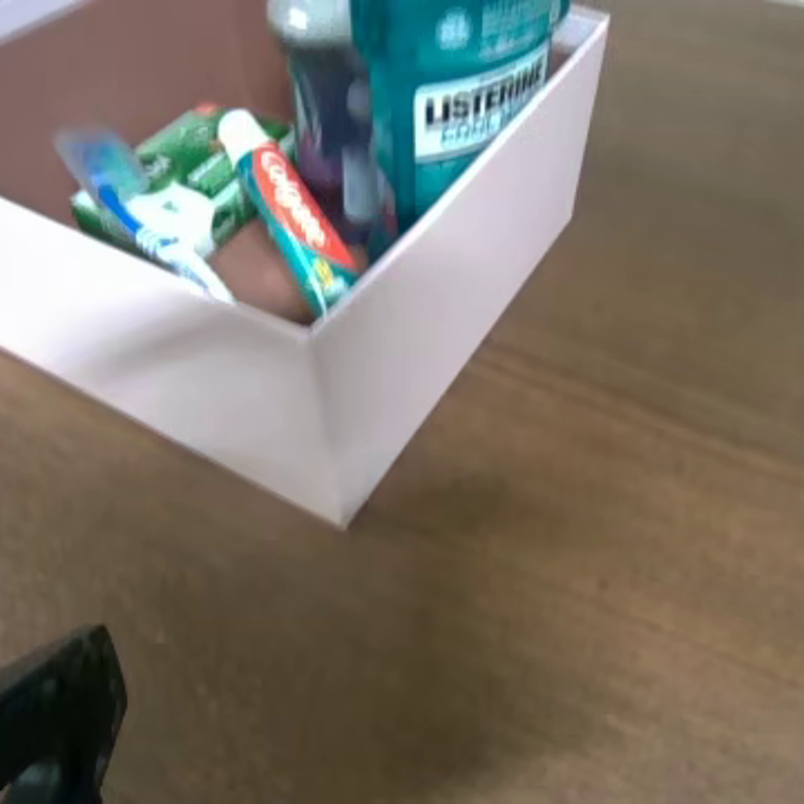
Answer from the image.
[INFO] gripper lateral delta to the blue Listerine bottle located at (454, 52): Left by 0.5 cm.
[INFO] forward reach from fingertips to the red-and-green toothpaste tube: 20.7 cm.
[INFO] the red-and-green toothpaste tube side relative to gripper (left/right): Left.
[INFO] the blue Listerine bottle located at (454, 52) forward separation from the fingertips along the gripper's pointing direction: 16.0 cm.
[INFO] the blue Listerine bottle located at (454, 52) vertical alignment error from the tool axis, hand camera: Up by 7.6 cm.
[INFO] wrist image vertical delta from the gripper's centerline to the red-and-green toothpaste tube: Up by 1.3 cm.
